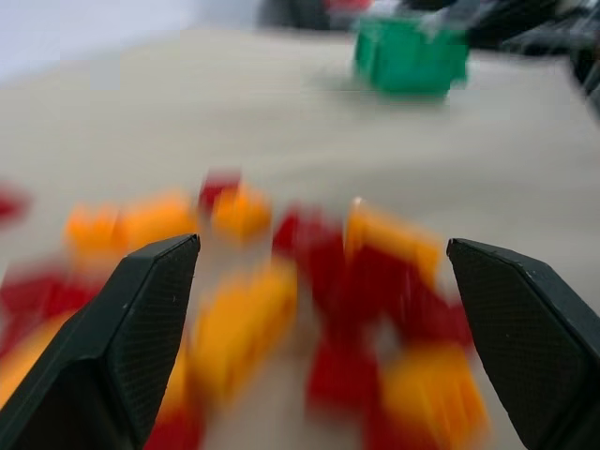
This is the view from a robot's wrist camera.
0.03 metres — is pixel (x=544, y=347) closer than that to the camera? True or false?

False.

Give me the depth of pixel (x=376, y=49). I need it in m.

0.508 metres.

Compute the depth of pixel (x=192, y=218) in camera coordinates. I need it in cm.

23.9 centimetres.

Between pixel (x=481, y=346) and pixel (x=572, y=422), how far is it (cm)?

2.6 centimetres.

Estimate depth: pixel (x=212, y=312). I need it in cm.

15.7 centimetres.

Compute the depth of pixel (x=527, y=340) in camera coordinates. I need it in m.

0.069 metres.

